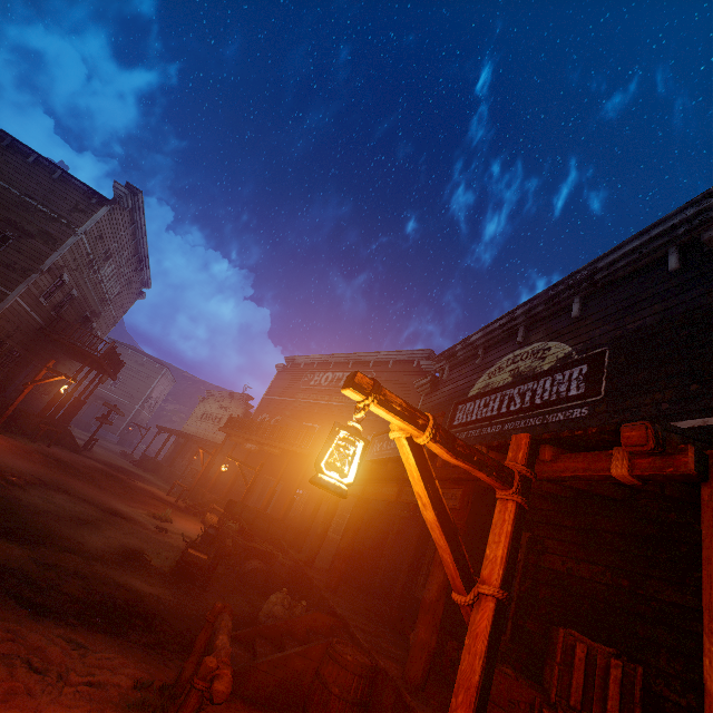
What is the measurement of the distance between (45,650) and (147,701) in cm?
119

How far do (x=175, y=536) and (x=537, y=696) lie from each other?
1117 centimetres

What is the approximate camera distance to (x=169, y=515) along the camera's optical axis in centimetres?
1468

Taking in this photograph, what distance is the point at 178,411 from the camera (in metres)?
75.9

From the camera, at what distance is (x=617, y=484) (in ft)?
16.1

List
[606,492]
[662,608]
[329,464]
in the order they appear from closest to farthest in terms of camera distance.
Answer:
[329,464], [662,608], [606,492]

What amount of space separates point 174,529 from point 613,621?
12630 mm

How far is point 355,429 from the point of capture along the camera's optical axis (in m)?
2.15

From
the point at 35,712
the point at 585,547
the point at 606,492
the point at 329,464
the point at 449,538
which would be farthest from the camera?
the point at 585,547

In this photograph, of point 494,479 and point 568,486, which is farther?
point 568,486

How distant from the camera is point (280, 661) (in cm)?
464

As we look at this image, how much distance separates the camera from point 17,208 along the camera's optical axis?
52.3ft

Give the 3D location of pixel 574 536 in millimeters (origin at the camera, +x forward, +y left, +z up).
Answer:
(5203, -3179, -2626)

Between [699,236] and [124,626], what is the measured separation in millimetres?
10113

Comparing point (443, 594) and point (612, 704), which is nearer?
point (612, 704)

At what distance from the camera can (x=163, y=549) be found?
931 cm

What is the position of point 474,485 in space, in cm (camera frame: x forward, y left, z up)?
(520, -172, -188)

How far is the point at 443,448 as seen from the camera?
2.40 metres

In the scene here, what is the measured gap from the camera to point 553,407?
695 centimetres

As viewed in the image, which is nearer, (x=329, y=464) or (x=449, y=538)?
(x=329, y=464)

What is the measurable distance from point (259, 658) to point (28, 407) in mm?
25003

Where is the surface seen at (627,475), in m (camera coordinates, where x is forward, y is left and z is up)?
(2.77, -2.11, -0.92)

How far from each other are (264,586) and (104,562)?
426 cm
